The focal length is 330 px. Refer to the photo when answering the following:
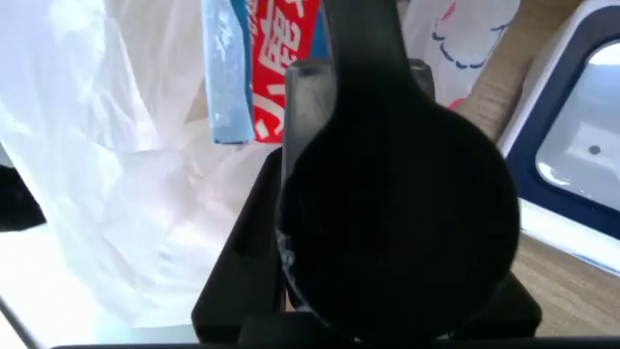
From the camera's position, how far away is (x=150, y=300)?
0.188m

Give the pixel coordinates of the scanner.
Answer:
[591,165]

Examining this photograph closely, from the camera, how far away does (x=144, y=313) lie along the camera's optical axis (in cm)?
18.3

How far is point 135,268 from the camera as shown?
7.59 inches

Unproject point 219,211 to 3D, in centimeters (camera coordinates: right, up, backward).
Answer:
(-6.4, -2.6, -22.9)

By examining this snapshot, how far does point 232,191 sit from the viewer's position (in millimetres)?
231

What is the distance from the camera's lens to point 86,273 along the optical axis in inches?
6.96

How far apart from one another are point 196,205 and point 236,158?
0.043m

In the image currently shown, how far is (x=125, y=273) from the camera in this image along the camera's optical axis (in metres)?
0.189

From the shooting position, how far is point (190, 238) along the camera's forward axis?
21.8cm

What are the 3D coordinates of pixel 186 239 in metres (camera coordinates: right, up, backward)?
(-0.082, -0.043, -0.216)

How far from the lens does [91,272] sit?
178mm
